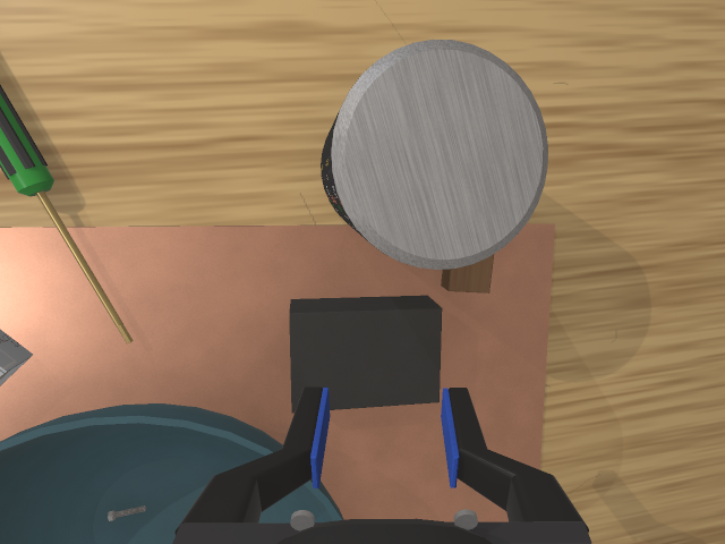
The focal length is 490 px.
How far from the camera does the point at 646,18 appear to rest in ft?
0.879

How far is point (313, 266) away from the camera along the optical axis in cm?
26.9

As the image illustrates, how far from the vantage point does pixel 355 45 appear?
254 millimetres

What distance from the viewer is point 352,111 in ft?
0.497

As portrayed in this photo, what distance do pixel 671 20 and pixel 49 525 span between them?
1.423 feet

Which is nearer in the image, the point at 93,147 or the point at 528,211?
the point at 528,211

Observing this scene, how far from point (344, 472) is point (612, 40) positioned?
292 mm

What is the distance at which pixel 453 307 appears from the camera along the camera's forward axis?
0.925ft

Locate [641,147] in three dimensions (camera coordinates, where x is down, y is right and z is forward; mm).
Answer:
(-74, 167, 281)

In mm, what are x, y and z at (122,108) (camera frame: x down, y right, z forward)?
(-79, -114, 248)

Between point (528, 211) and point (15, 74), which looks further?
point (15, 74)

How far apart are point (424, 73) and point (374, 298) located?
142 mm

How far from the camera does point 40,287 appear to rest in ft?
0.840

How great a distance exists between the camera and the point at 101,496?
27.3 centimetres

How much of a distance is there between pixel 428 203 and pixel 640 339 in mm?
223

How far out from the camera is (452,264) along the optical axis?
0.542 ft
